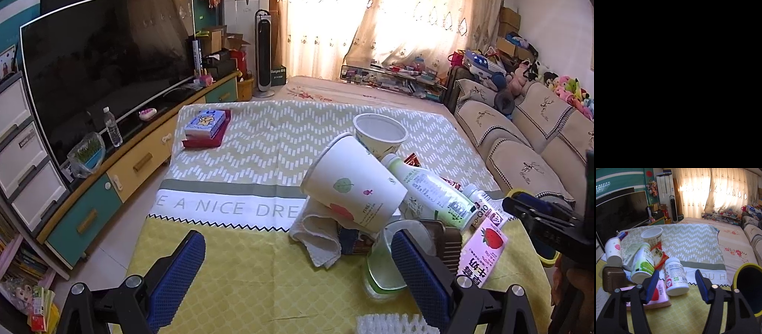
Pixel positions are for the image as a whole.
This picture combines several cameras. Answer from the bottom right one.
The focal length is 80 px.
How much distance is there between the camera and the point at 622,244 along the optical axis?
1.206ft

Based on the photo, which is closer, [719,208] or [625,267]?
[625,267]

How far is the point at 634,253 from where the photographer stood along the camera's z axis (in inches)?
9.45

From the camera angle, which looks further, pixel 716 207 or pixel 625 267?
pixel 716 207

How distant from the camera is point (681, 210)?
8.506 feet

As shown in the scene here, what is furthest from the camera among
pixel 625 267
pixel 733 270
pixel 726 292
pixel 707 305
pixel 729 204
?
pixel 729 204

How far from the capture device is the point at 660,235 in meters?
0.298

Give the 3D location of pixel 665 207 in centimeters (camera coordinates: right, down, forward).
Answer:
(-39.9, -132.0, 211.6)

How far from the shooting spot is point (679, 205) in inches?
96.57

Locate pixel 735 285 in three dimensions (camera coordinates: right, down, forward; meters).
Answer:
(0.181, 0.109, 0.187)

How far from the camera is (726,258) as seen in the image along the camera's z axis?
0.894 m

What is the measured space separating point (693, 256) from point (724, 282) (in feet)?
0.418

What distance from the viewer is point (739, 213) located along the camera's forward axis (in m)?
1.742

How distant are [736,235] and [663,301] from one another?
1.814 m

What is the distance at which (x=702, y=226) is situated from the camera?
0.371 metres

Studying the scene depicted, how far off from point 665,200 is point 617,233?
1787mm

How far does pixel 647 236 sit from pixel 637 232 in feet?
0.628
